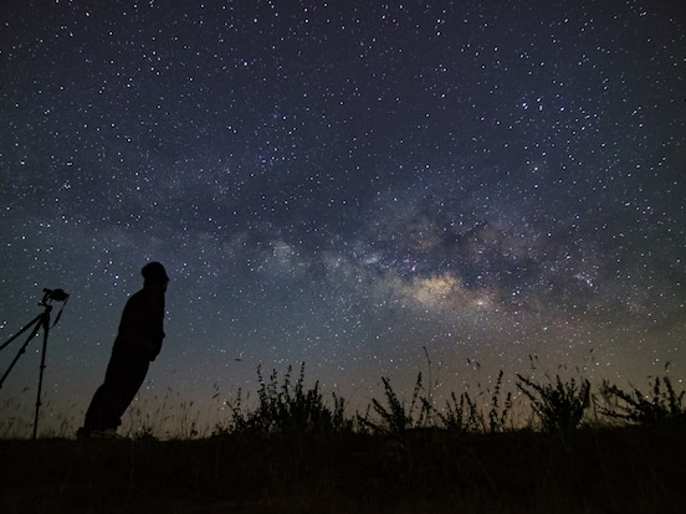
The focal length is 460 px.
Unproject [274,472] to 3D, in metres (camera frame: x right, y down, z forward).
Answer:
(-0.57, 1.77, 3.81)

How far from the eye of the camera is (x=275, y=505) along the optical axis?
3.35 meters

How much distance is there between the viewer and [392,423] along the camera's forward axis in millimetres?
5086

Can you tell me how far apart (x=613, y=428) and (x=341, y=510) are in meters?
2.99

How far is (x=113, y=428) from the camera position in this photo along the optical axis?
20.2 feet

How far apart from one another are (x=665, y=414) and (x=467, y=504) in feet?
10.8

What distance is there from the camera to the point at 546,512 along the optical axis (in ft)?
10.1

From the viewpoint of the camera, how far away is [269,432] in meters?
5.37

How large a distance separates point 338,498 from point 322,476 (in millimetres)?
409

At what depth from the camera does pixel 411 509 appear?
11.0 ft

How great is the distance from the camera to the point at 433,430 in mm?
4823

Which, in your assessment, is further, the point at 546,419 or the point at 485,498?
the point at 546,419

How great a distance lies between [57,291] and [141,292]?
50.1 inches

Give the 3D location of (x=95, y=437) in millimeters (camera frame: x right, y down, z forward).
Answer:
(-3060, 2234, 5709)

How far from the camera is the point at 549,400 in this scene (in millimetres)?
5774

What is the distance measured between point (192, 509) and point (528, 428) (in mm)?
3493

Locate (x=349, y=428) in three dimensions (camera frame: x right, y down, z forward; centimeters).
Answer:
(8, 198, 535)

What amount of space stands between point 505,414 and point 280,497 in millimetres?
2862

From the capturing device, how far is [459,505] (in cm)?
330
